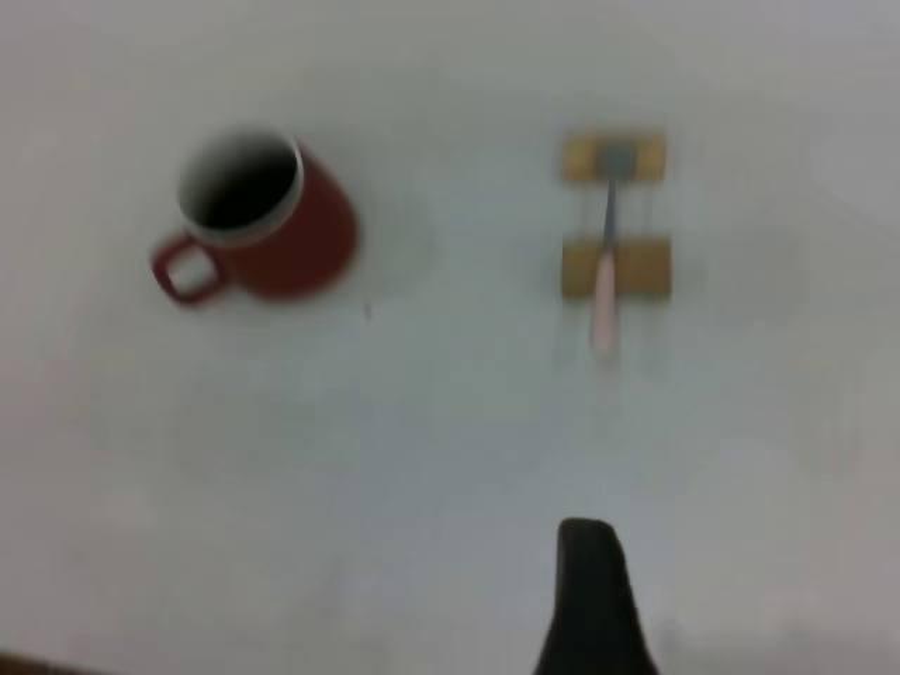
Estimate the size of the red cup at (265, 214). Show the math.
Physical size ≈ 10.4 cm
Edge pixels: (184, 220), (352, 208)
Apparent size = √((352 − 184)² + (220 − 208)²) = 168 px
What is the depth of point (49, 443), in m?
0.541
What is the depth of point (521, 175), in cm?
54.2
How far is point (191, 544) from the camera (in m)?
0.498
